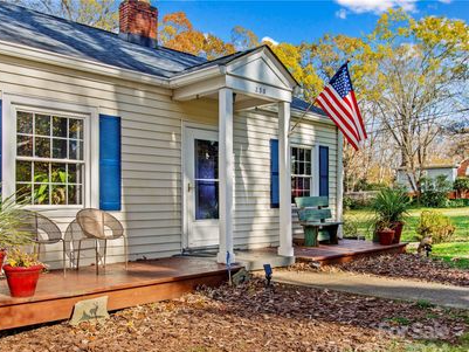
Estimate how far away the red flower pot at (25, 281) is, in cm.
393.2
